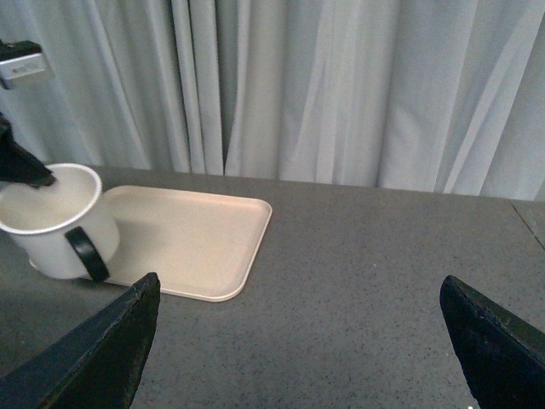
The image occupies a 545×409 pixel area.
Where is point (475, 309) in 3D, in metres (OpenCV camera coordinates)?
(0.050, 0.025, 0.083)

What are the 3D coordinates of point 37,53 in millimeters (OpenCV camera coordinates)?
(-208, -137, 297)

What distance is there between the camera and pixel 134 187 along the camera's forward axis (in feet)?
2.09

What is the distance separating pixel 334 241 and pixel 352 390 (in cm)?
22.4

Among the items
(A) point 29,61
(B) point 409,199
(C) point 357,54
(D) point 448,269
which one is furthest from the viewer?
(B) point 409,199

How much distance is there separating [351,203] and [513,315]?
1.712 feet

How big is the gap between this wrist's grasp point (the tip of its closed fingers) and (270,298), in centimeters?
32.0

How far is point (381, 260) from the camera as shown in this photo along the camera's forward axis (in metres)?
0.47

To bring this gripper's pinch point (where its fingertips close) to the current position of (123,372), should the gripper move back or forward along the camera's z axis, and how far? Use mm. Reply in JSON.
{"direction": "back", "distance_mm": 21}

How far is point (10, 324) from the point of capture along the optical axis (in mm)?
383

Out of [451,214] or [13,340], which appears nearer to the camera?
[13,340]

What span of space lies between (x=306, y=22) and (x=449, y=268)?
39.7 cm

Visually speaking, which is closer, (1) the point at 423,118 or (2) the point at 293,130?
(1) the point at 423,118

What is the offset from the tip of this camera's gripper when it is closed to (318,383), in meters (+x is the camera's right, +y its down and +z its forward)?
(0.036, 0.143, 0.219)

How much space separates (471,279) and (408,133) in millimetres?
249

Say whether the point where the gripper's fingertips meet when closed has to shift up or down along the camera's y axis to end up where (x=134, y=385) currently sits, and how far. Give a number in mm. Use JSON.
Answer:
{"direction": "down", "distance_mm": 22}

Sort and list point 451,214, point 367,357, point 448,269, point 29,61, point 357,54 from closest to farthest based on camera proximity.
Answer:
point 29,61
point 367,357
point 448,269
point 357,54
point 451,214

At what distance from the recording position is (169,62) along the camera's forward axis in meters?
0.57

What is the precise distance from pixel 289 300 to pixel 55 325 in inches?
10.52

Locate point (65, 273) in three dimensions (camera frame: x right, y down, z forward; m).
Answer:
(-0.228, 0.071, 0.369)

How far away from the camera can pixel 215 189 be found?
0.64 metres

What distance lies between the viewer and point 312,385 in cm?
31.8

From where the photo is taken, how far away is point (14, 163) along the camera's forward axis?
34.0 cm

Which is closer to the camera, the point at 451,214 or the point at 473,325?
the point at 473,325

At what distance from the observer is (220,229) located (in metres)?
0.53

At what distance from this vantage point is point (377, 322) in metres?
0.38

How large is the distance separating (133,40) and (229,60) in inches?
6.99
